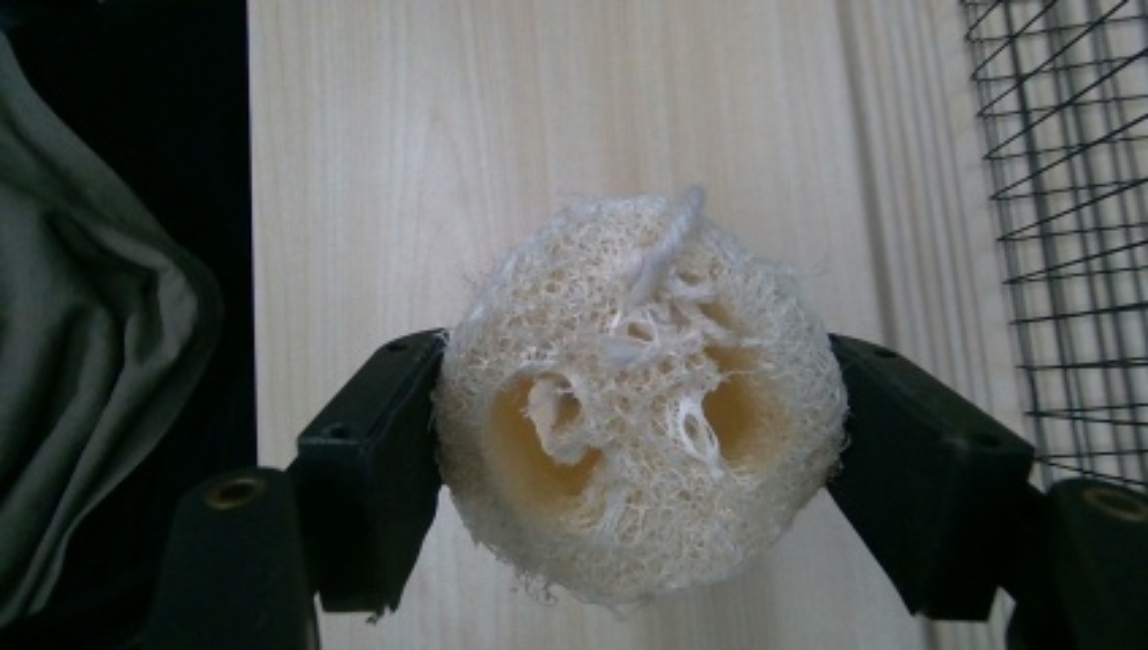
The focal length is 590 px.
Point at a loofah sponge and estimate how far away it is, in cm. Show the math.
Pixel: (640, 394)
Edges: (492, 280), (778, 532)
Apparent span = √((778 - 492)² + (532 - 280)²) = 381 px
Physical span ≈ 4.9 cm
Distance = focal length × physical span / apparent span = 590 × 4.9 / 381 = 7.6 cm
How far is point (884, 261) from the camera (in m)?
0.184
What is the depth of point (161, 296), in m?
0.299
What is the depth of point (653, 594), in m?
0.075
